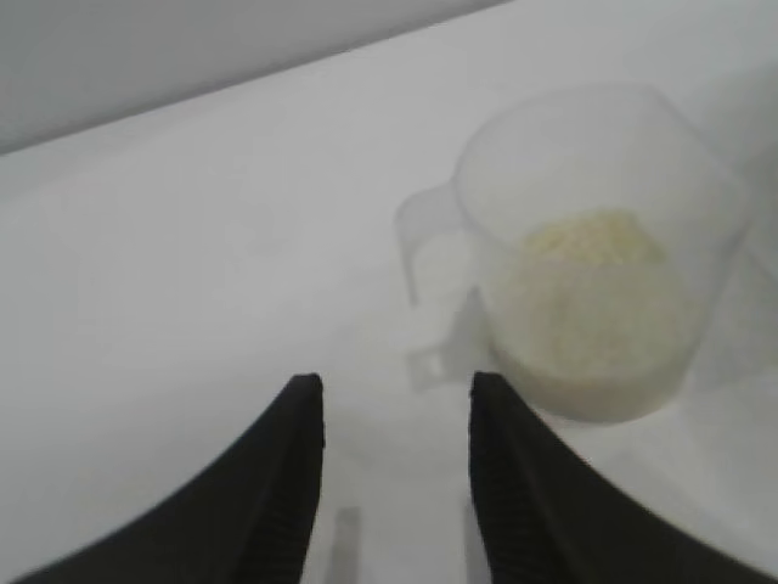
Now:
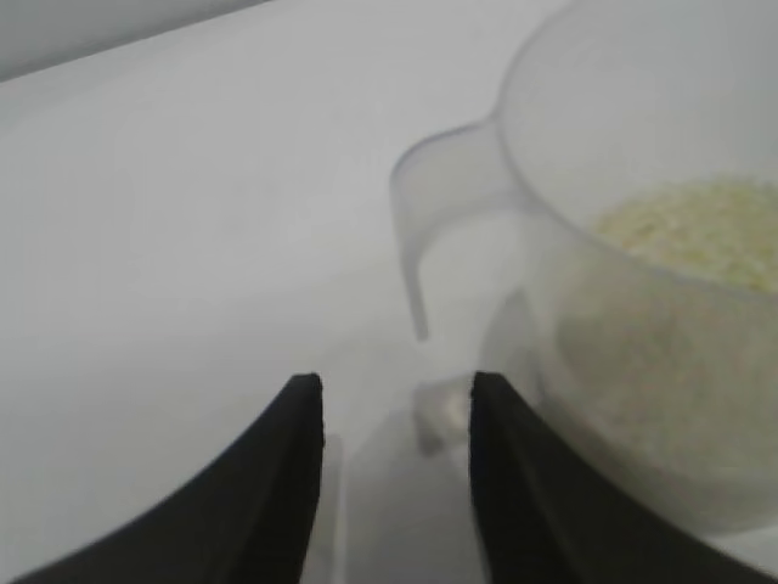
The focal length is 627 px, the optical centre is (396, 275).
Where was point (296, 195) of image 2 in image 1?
[308, 225]
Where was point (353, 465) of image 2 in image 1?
[365, 410]
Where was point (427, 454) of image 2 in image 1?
[416, 400]
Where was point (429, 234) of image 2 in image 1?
[412, 251]
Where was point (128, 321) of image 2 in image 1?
[188, 323]
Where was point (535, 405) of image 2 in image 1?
[489, 365]
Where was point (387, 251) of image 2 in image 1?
[381, 264]
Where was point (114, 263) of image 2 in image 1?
[171, 281]
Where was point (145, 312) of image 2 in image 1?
[200, 315]
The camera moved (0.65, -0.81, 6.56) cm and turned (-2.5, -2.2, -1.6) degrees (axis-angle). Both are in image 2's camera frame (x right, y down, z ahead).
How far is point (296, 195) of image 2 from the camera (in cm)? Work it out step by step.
In image 1: (308, 225)
Lens distortion: small
With the camera's turn undone = (308, 225) rotated by (2.5, 2.2, 1.6) degrees = (334, 196)
Parallax in x = 334 - 296 = 38 px
Pixels from centre = 334 - 396 = -62 px
Depth = (focal length · move right - pixels from centre · move ahead) / parallax = (627 · 0.65 - (-62) · 6.56) / 38 = (407.55 - (-406.72)) / 38 = 814.27 / 38 = 21.4 cm
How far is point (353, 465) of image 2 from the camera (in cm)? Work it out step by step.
In image 1: (365, 410)
Lens distortion: small
With the camera's turn undone = (365, 410) rotated by (2.5, 2.2, 1.6) degrees = (386, 381)
Parallax in y = 381 - 465 = -84 px
Pixels from centre = 381 - 275 = 106 px
Depth = (focal length · move down - pixels from centre · move ahead) / parallax = (627 · (-0.81) - 106 · 6.56) / (-84) = (-507.87 - 695.36) / (-84) = -1203.23 / (-84) = 14.3 cm
